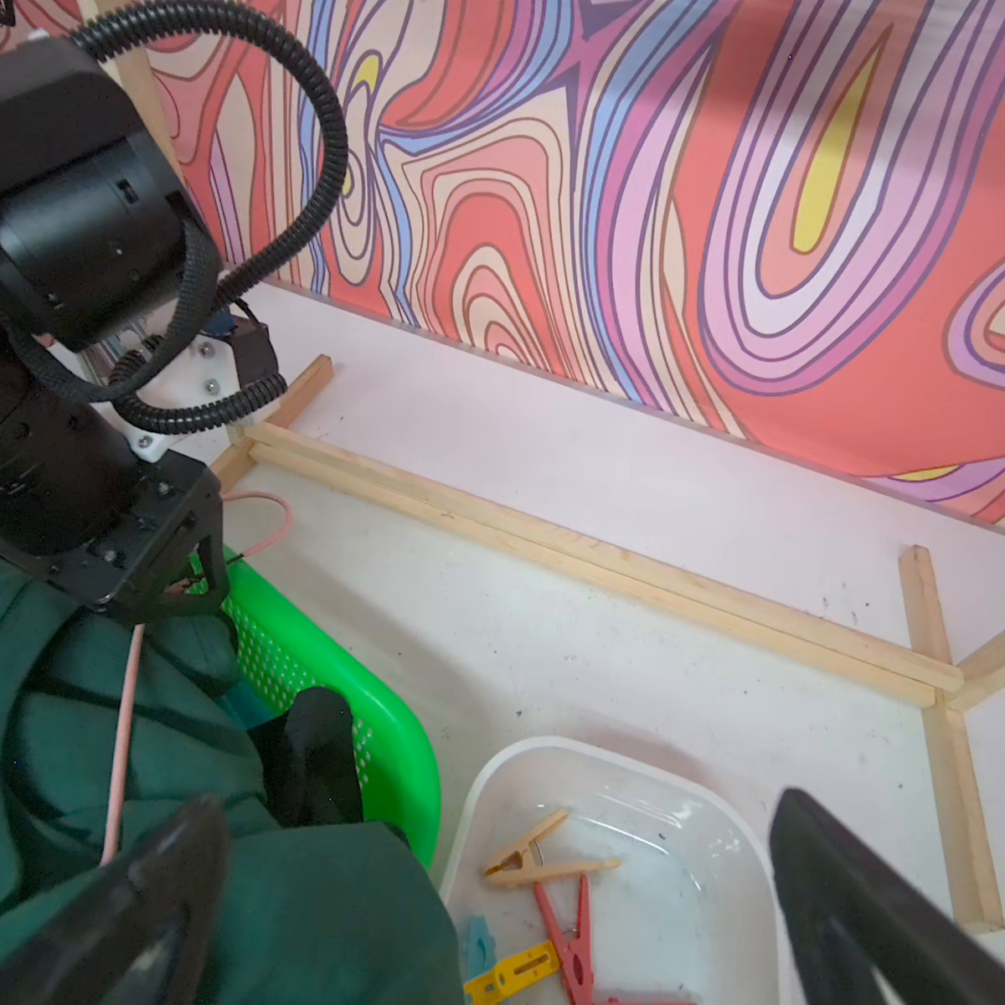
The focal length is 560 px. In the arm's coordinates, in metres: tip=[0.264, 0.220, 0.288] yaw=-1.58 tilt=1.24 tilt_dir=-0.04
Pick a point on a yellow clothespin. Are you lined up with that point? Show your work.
Yellow clothespin: at (526, 968)
Spot straight below the gripper: (464, 1003)
Error right in the image: about 0.032 m
Error up in the image: about 0.012 m
Image right, in the arm's axes = (cos(yaw), sin(yaw)) = (cos(-1.58), sin(-1.58)) = (-0.009, -1.000)
Image up, in the arm's axes = (-sin(yaw), cos(yaw)) = (1.000, -0.009)
Move = error right * image right + error up * image up = 0.032 * (-0.009, -1.000) + 0.012 * (1.000, -0.009) = (0.012, -0.032) m
New position = tip + move = (0.264, 0.220) + (0.012, -0.032) = (0.276, 0.188) m
Distance to move = sqrt(0.012^2 + (-0.032)^2) = 0.034 m
Lined up (within 0.02 m)? 0.034 >= 0.02, so no
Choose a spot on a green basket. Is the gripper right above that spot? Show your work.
Green basket: at (291, 657)
Spot straight below the gripper: (464, 1003)
Error right in the image: about -0.108 m
Error up in the image: about 0.131 m
Image right, in the arm's axes = (cos(yaw), sin(yaw)) = (cos(-1.58), sin(-1.58)) = (-0.009, -1.000)
Image up, in the arm's axes = (-sin(yaw), cos(yaw)) = (1.000, -0.009)
Move = error right * image right + error up * image up = -0.108 * (-0.009, -1.000) + 0.131 * (1.000, -0.009) = (0.132, 0.107) m
New position = tip + move = (0.264, 0.220) + (0.132, 0.107) = (0.396, 0.327) m
Distance to move = sqrt(0.132^2 + 0.107^2) = 0.170 m
Lined up (within 0.02 m)? 0.170 >= 0.02, so no
